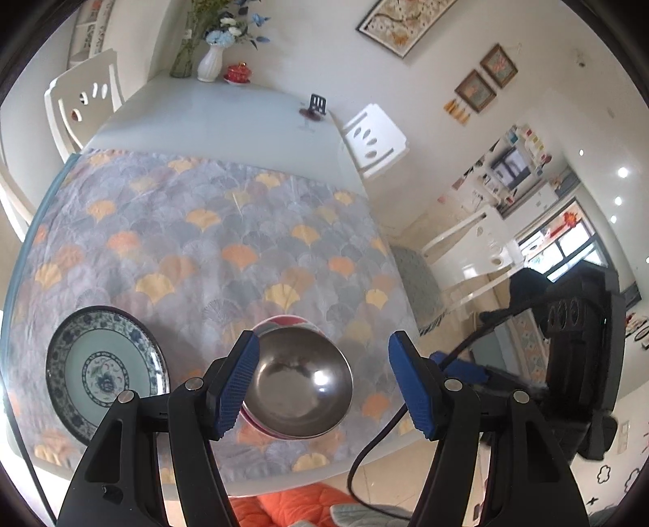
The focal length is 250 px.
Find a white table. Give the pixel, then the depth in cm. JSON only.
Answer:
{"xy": [227, 117], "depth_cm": 57.9}

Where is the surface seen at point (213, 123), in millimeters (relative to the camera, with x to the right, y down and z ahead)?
(-287, -393, 537)

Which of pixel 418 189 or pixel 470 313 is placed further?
pixel 470 313

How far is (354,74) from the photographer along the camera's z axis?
0.842 metres

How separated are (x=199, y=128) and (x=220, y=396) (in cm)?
65.1

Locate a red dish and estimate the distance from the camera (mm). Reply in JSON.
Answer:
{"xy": [239, 75], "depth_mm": 691}

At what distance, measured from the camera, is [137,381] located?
0.689ft

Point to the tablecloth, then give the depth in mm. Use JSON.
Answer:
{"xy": [227, 243], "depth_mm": 378}

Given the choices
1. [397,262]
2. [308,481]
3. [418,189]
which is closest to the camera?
[308,481]

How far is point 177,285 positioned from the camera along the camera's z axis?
0.994 ft

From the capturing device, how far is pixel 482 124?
109.6 cm

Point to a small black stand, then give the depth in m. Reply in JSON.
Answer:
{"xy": [316, 106], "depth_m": 0.796}

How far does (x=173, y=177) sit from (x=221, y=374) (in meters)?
0.441

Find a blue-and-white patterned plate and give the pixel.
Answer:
(103,371)

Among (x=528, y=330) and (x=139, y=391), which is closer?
(x=139, y=391)

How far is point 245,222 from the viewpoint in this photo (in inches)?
16.36

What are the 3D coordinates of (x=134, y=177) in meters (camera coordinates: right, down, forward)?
(-0.344, -0.171, 0.338)

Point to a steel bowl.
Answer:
(298, 381)

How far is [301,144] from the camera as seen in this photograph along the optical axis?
0.670 meters

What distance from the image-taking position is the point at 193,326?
28.8cm

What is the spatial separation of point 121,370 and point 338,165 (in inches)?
28.23

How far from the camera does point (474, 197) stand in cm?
364.8

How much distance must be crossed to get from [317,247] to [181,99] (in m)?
0.641
